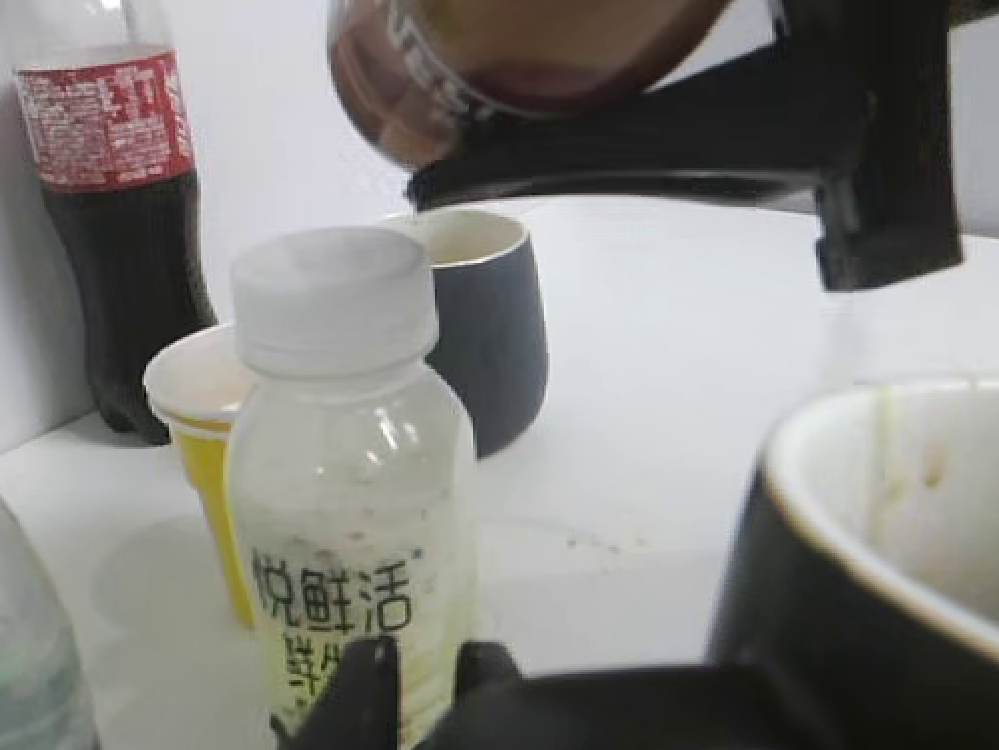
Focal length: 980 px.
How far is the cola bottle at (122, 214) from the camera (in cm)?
39.3
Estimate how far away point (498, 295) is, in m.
0.379
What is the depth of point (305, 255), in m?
0.180
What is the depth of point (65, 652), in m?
0.163
